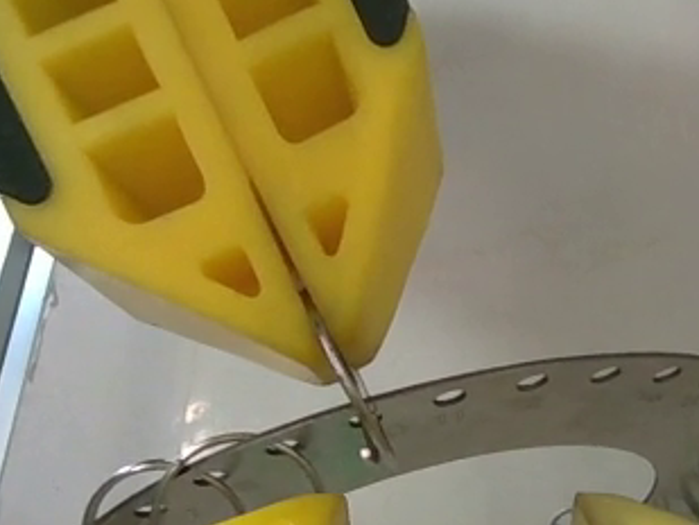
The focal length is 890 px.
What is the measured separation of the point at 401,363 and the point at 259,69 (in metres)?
0.181

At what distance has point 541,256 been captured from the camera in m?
0.281

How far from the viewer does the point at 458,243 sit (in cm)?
29.0

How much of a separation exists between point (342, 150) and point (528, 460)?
0.171m

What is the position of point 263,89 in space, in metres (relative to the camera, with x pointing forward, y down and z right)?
(0.104, -0.020, -0.010)

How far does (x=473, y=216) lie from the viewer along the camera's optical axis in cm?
29.5

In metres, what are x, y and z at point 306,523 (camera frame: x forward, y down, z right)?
(0.084, 0.024, -0.004)

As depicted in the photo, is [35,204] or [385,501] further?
[385,501]

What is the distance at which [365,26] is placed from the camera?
0.102m

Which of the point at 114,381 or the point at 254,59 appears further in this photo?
the point at 114,381

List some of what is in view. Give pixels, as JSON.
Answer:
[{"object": "keyring", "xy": [634, 376]}]

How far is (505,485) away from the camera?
247mm

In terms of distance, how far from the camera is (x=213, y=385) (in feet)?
0.923

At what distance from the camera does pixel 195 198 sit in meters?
0.110

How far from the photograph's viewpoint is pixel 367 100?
102 millimetres

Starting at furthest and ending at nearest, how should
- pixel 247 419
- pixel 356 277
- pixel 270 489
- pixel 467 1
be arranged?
pixel 467 1, pixel 247 419, pixel 270 489, pixel 356 277

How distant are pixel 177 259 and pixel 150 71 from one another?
23mm

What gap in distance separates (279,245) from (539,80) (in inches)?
9.50
